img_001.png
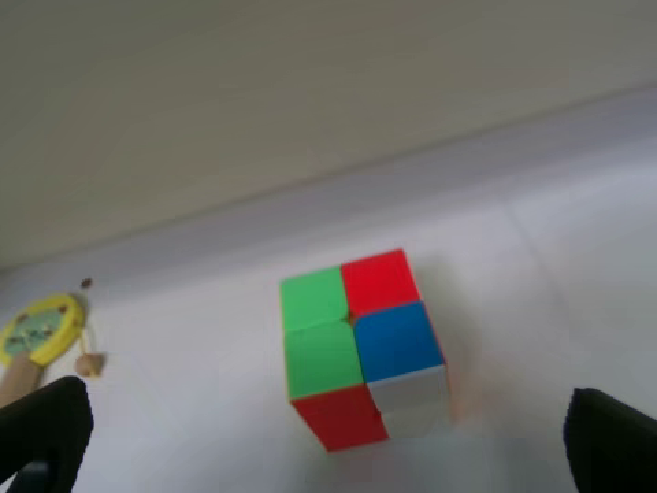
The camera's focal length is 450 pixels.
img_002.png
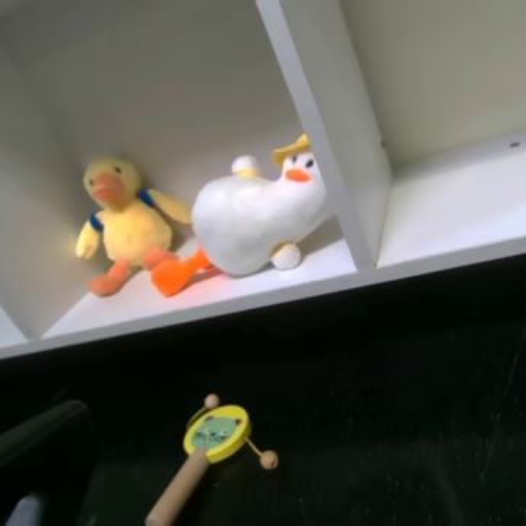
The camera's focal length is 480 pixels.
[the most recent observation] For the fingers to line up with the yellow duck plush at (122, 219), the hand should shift 201 mm to the left.
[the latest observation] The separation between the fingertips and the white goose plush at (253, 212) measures 259 mm.
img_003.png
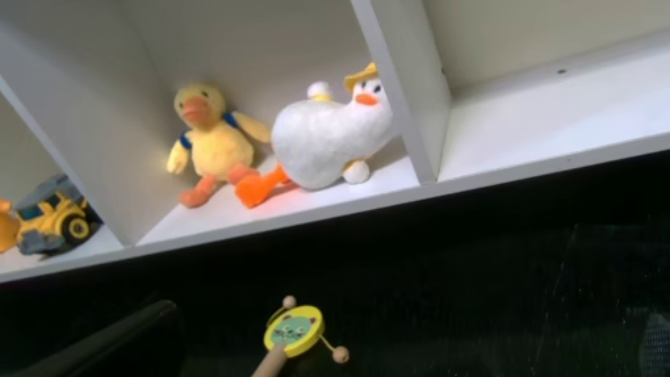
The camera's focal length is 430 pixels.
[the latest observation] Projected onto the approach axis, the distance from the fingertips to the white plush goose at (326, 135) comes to 246 mm.
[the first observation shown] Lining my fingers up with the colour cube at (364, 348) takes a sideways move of 20 mm to the right.
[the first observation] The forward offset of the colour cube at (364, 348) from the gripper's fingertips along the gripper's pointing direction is 49 mm.
